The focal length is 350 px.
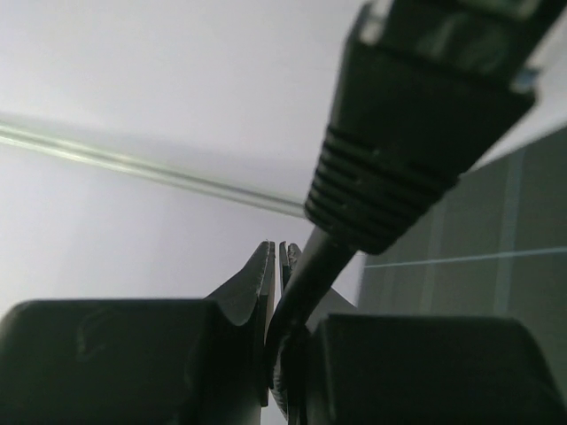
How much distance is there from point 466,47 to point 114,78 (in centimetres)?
36.4

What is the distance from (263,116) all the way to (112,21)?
0.143m

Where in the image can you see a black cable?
(306,283)

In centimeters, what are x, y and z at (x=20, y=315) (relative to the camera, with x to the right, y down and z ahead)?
(-2.6, 1.0, 3.4)

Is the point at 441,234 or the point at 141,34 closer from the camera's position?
the point at 141,34

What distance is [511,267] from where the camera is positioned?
228 mm

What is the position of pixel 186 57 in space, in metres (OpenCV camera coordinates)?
(-0.077, -0.120, 0.269)

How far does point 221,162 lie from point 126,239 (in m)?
0.233

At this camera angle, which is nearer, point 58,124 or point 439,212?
point 439,212

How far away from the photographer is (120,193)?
23.55 inches

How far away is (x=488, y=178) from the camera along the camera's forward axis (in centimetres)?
27.6

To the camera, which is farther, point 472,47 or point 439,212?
point 439,212

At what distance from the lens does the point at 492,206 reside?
0.262m

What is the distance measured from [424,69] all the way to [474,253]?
27.7cm

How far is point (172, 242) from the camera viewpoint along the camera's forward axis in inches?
23.26

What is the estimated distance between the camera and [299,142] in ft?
1.227

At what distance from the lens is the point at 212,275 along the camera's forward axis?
0.586 meters

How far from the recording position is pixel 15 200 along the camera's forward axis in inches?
22.90
